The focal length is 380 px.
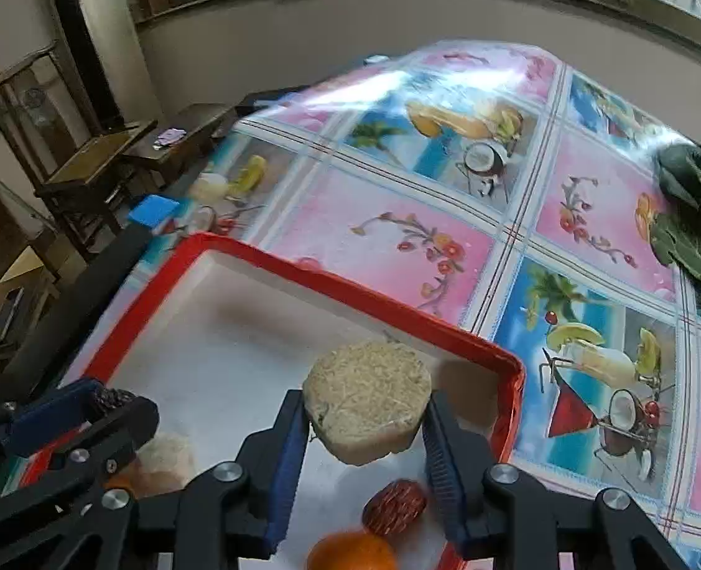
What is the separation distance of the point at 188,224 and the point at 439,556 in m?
0.245

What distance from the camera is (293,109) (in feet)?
0.894

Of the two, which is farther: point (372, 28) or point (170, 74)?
point (170, 74)

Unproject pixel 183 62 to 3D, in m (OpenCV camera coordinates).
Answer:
(-0.724, -0.966, 1.338)

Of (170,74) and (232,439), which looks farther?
(170,74)

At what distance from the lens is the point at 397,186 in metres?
0.242

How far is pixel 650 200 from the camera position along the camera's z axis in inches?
9.49

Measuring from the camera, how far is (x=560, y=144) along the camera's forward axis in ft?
0.850

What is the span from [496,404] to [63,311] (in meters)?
0.313

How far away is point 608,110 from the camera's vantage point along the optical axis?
291mm

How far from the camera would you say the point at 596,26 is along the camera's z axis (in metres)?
0.674

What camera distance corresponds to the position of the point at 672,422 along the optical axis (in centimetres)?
14.5

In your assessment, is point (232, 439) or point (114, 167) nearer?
point (232, 439)

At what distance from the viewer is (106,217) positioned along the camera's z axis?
1.071 m

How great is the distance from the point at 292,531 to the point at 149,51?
1916 mm

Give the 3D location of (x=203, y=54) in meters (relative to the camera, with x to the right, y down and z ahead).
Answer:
(-0.602, -0.946, 1.277)

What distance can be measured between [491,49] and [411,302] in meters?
0.310
